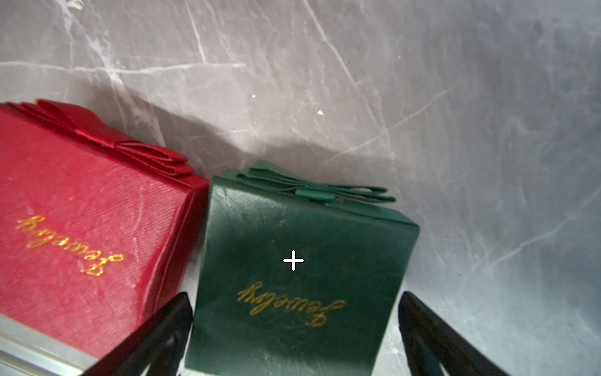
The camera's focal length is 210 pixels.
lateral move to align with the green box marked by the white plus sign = left: 0.1cm
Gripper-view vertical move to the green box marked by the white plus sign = up
